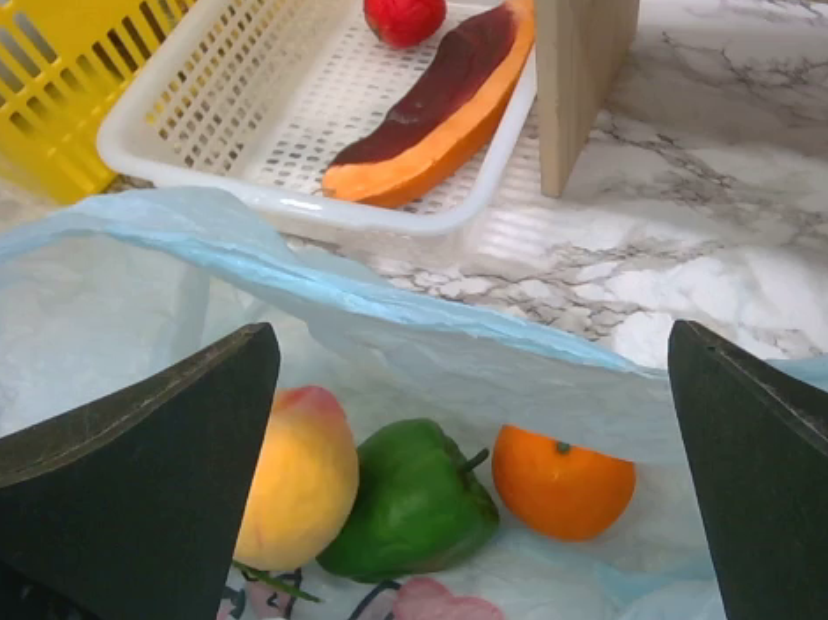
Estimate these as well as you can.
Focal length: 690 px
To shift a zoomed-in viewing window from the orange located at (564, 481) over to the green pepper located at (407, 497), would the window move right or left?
left

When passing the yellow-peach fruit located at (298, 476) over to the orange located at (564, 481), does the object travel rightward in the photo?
yes

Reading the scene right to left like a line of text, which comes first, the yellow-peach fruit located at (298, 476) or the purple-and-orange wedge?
the purple-and-orange wedge

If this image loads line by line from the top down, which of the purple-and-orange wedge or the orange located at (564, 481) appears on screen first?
the purple-and-orange wedge

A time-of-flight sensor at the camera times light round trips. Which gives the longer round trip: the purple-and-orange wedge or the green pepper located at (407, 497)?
the purple-and-orange wedge

